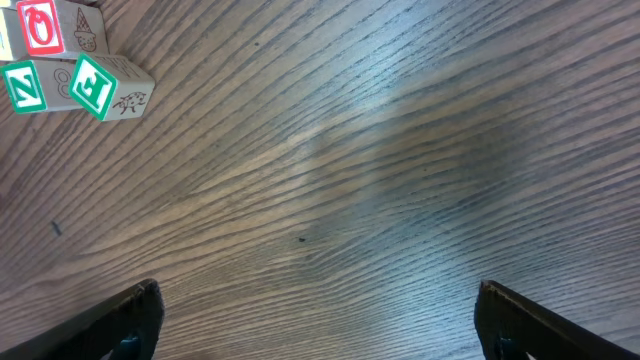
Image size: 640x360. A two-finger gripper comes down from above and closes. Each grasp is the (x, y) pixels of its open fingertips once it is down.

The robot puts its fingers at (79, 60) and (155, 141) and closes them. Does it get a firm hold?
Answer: No

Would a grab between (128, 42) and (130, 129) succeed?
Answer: Yes

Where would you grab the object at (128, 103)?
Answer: [[121, 135], [127, 32]]

